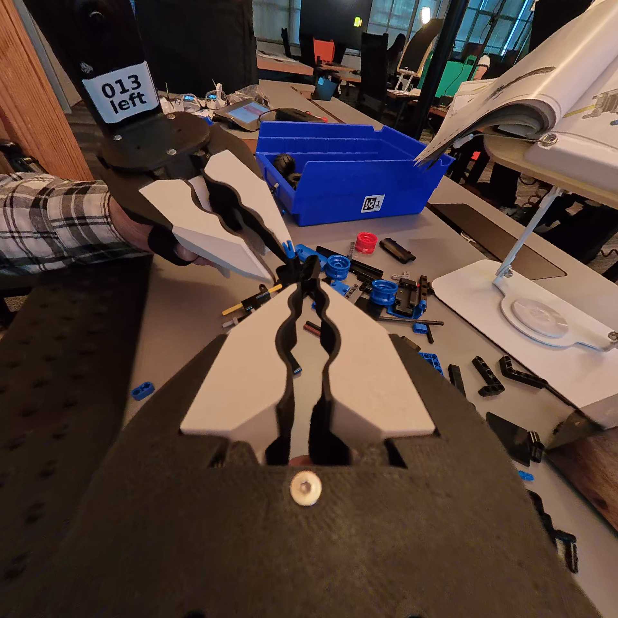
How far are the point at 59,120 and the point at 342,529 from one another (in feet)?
2.70

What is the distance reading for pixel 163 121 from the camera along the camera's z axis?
0.611ft

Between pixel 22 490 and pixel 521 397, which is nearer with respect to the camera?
pixel 22 490

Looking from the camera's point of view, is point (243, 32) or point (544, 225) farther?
point (544, 225)

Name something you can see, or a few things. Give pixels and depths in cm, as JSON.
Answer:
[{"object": "black connector", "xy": [309, 267], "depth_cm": 14.5}]

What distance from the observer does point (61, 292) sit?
0.25m

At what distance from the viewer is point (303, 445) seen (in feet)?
0.66

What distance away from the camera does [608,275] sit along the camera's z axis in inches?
56.81

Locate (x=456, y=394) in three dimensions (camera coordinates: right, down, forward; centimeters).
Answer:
(4.2, 2.4, 7.3)

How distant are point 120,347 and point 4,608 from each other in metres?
0.15

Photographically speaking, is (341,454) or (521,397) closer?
(341,454)

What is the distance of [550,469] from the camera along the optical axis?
0.684ft

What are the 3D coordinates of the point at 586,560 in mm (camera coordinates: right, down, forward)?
(184, 166, 171)

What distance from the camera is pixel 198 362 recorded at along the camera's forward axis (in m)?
0.08

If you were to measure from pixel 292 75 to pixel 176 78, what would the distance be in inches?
40.30

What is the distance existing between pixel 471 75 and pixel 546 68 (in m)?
2.16

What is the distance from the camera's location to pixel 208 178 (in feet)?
0.55

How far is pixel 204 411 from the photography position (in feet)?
0.22
